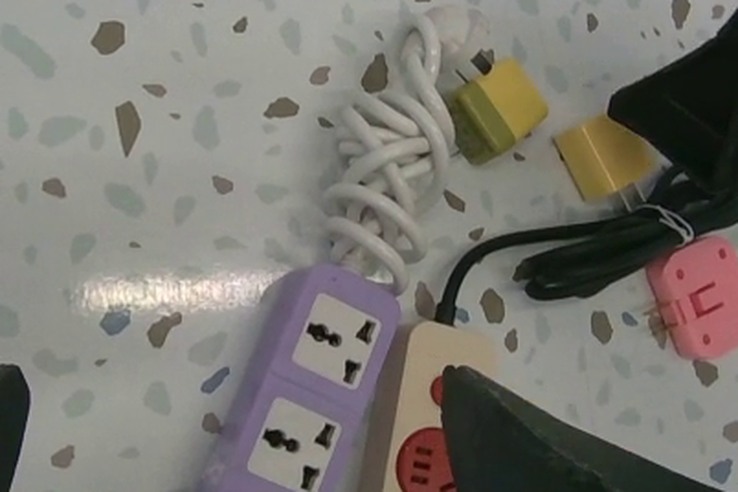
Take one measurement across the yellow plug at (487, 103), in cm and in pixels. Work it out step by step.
Physical size ≈ 4.0 cm
Endpoints: (471, 80), (515, 144)
Size in the image = √((515 - 471)² + (144 - 80)²) = 78 px
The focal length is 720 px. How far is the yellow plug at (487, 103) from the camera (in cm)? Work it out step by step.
Distance = focal length · physical size / size in the image = 720 · 4.0 / 78 = 36.9 cm
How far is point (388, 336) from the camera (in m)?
0.325
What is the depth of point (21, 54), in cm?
33.0
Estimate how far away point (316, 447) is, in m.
0.308
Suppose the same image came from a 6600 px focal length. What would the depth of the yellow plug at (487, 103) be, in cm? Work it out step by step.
Distance = focal length · physical size / size in the image = 6600 · 4.0 / 78 = 338.5 cm
